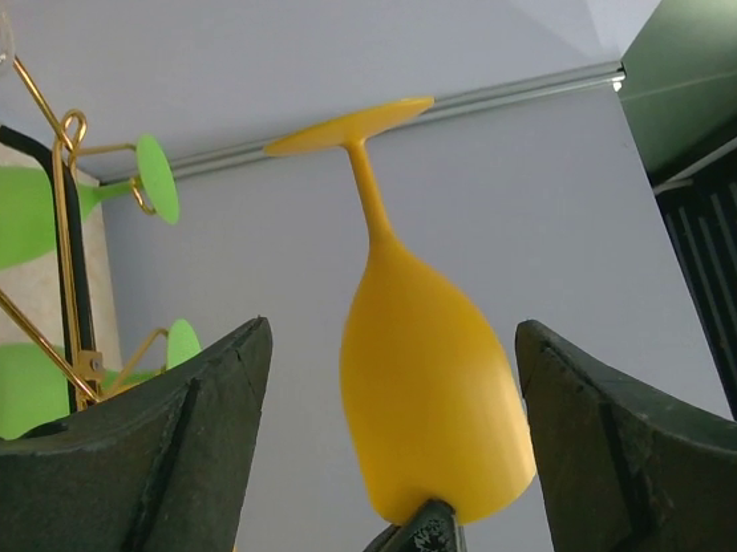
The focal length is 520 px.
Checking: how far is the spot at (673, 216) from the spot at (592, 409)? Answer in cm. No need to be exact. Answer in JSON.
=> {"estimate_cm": 289}
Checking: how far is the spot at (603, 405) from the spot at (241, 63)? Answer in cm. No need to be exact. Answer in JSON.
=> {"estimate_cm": 72}
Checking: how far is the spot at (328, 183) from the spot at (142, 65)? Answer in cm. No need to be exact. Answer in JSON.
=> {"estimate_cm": 36}
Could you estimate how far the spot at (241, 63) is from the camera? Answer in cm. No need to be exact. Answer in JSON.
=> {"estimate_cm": 70}
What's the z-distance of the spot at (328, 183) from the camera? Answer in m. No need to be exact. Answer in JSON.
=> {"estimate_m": 0.93}
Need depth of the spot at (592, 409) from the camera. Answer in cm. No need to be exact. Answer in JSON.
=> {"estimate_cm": 9}
